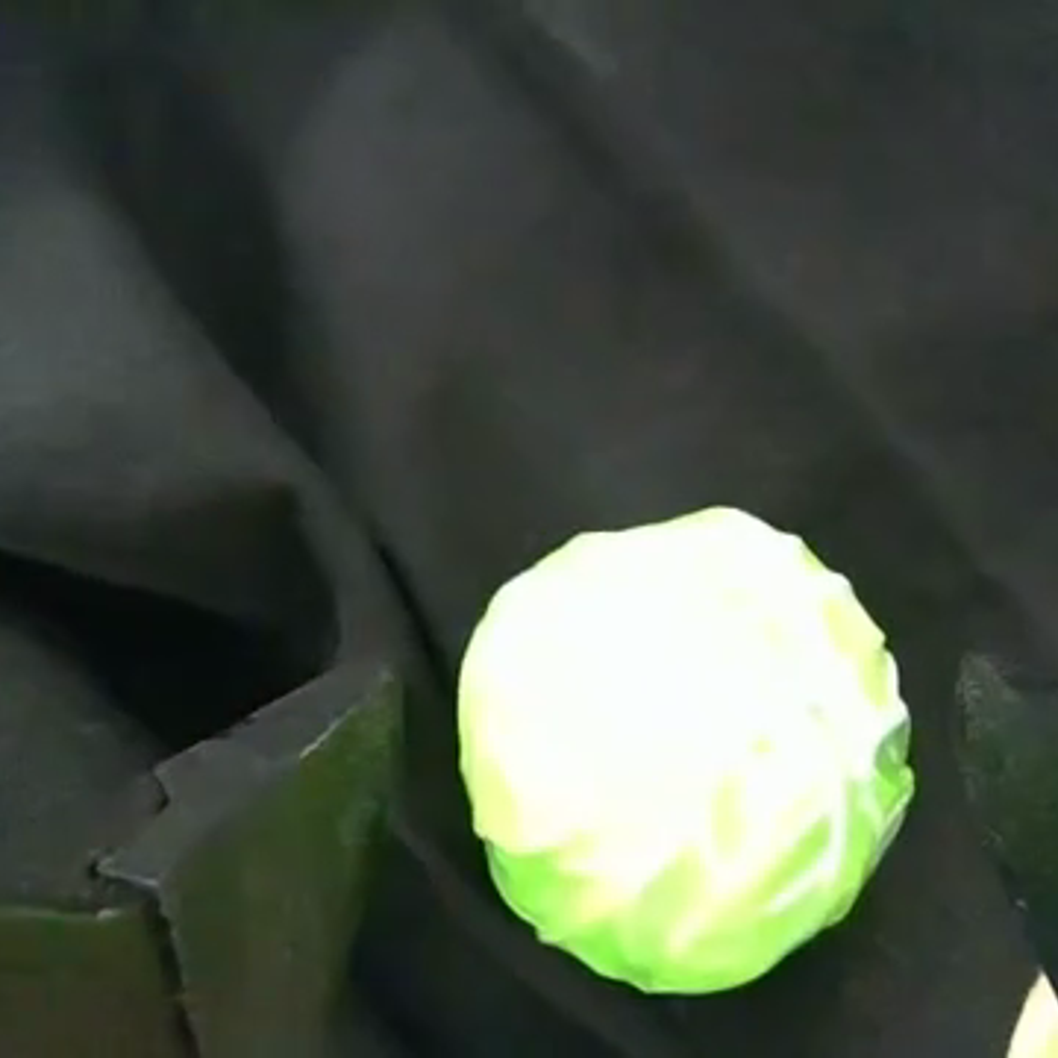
Before I do anything, I need to know how wide the lime-green leafy toy cabbage ball is. Roughly is fine.
Answer:
Around 45 millimetres.
Between the black cloth and the lime-green leafy toy cabbage ball, which is further from where the shot was taken?
Answer:
The black cloth.
